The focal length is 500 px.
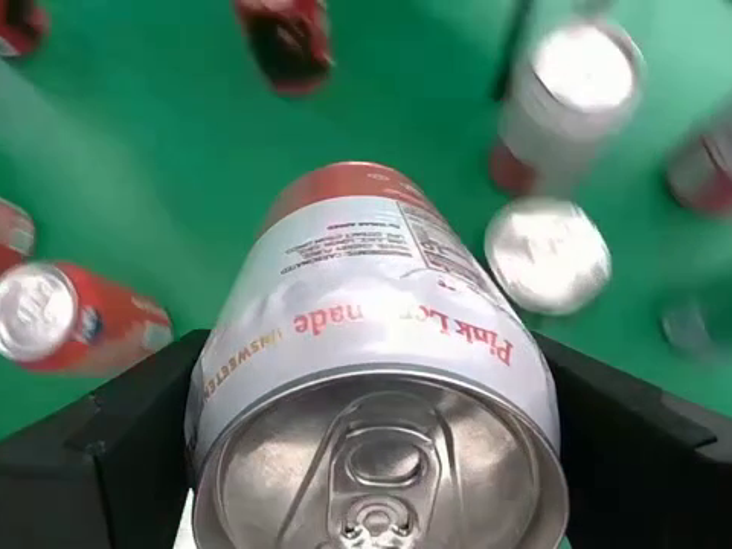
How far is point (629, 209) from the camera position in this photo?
0.38 meters

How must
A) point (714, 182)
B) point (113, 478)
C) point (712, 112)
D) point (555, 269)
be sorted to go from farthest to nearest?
point (712, 112) > point (714, 182) > point (555, 269) > point (113, 478)

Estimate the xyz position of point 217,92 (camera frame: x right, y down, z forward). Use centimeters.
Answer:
(-13.1, -16.1, 42.4)

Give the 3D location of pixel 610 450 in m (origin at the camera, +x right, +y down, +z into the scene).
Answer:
(0.036, 0.026, 0.077)

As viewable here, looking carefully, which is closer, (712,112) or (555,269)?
(555,269)

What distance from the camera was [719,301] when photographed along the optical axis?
0.30 metres

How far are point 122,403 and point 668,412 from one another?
7.7 cm

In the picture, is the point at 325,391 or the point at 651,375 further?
the point at 651,375

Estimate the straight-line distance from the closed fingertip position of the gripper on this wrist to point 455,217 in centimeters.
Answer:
28.9

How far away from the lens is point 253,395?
63mm

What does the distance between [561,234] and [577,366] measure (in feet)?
0.57

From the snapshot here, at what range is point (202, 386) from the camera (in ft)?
0.25

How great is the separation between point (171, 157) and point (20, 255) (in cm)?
14.8

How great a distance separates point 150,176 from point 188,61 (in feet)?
0.38

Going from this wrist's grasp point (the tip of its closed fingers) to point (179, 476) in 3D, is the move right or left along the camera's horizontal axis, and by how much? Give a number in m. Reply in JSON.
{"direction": "left", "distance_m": 0.033}

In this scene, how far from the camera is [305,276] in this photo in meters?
0.08

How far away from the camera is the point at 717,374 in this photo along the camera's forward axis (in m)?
0.35

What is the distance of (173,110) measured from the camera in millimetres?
422

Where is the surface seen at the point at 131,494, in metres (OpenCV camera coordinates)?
(-0.033, 0.031, 0.067)

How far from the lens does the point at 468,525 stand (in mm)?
79

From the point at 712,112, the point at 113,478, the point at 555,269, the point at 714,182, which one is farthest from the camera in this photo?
the point at 712,112

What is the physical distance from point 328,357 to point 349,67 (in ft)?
1.33

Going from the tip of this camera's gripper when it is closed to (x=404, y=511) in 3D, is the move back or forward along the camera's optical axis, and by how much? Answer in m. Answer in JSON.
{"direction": "back", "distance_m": 0.036}

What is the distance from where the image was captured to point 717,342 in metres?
0.31

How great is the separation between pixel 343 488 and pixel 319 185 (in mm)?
75

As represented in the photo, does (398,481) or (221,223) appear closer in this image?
(398,481)

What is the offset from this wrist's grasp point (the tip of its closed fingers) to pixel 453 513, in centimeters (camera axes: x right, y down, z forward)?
(1.2, 1.9, -3.3)
